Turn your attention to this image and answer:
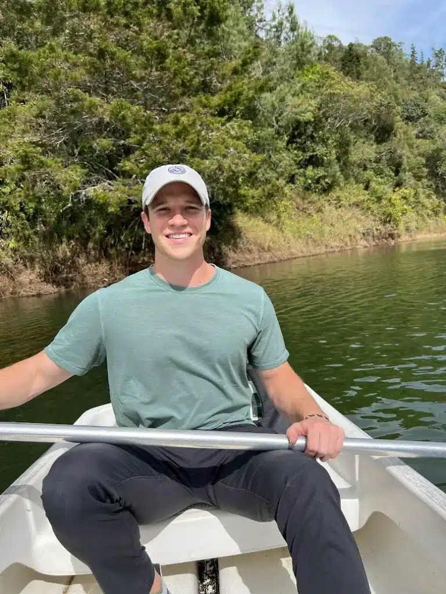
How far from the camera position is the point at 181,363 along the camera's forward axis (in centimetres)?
171

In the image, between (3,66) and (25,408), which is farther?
(3,66)

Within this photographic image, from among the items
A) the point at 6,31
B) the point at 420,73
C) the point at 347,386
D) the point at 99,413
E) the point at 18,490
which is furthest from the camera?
the point at 420,73

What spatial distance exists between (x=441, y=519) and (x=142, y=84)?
1467 centimetres

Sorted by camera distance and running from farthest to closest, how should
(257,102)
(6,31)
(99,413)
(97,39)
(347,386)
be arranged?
(257,102) > (6,31) > (97,39) > (347,386) > (99,413)

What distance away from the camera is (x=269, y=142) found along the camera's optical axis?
23.5m

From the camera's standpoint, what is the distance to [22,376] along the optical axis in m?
1.73

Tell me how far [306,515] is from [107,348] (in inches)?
33.6

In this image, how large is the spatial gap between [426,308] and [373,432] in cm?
495

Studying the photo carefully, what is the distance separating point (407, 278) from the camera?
1222cm

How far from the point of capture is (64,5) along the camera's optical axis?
1396cm

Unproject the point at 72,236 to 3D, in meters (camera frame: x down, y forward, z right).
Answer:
(-1.98, 16.44, -4.93)

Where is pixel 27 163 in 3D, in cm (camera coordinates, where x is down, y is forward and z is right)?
(-361, 1359, -528)

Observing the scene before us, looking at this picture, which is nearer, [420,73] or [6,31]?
[6,31]

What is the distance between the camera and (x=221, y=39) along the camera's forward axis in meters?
18.0

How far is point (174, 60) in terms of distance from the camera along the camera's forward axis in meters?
13.7

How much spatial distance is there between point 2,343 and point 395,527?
300 inches

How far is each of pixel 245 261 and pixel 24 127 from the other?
8.96 m

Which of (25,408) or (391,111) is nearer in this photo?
(25,408)

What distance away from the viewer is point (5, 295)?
14617 millimetres

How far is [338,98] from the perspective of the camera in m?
27.4

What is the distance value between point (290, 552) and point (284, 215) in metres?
22.9

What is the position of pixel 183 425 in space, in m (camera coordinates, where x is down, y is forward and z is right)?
(0.44, 1.71, -0.13)
